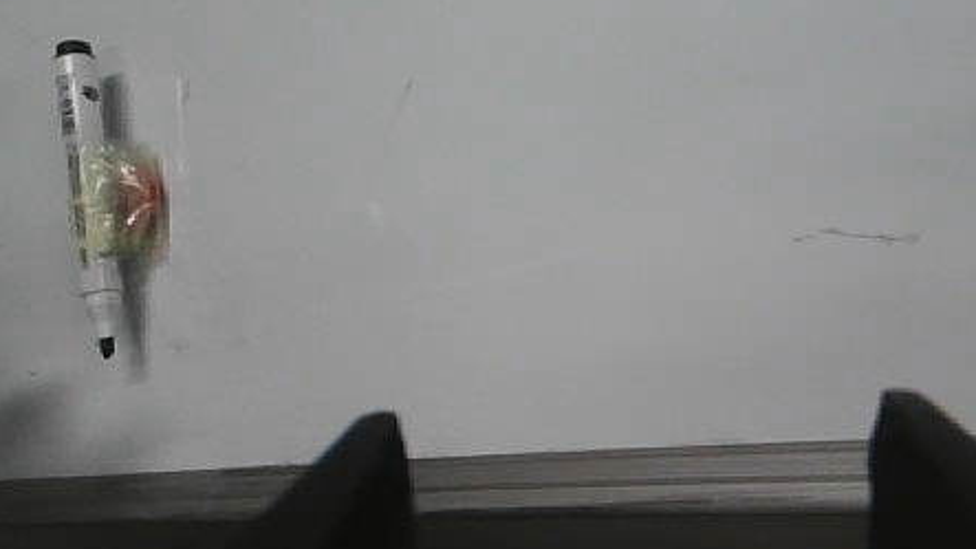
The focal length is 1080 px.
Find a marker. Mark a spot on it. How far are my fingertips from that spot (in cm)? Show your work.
Where the fingertips would meet: at (645, 481), depth ≈ 11.7 cm
Marker: at (80, 89), depth ≈ 44.4 cm
Ahead = object depth - fingertip depth = 44.4 - 11.7 = 32.7 cm
Right of the fingertips ≈ -22.9 cm
Down from the fingertips ≈ -7.2 cm
Straight-line distance = √(ahead² + right² + down²) = √(32.7² + (-22.9)² + (-7.2)²) = 40.6 cm
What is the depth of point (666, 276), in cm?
33.9
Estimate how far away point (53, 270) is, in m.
0.464
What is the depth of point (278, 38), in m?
0.425
